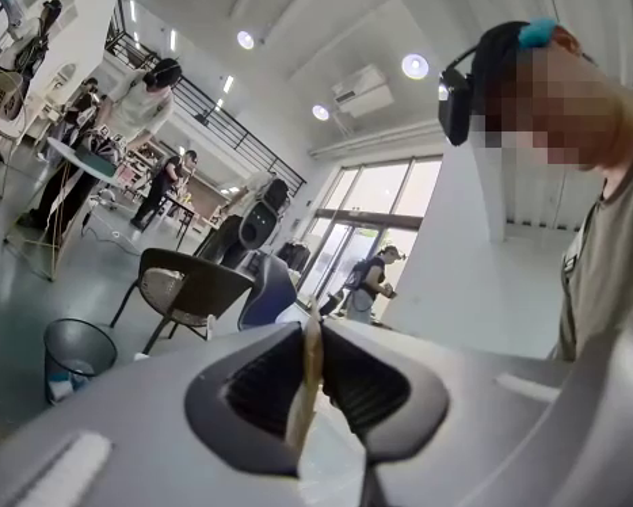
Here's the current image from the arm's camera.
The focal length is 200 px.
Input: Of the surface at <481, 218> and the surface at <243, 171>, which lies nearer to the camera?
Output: surface at <481, 218>
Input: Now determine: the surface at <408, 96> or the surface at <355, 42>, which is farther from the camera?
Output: surface at <408, 96>
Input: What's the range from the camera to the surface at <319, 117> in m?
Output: 4.85
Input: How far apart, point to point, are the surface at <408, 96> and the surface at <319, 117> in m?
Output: 2.40
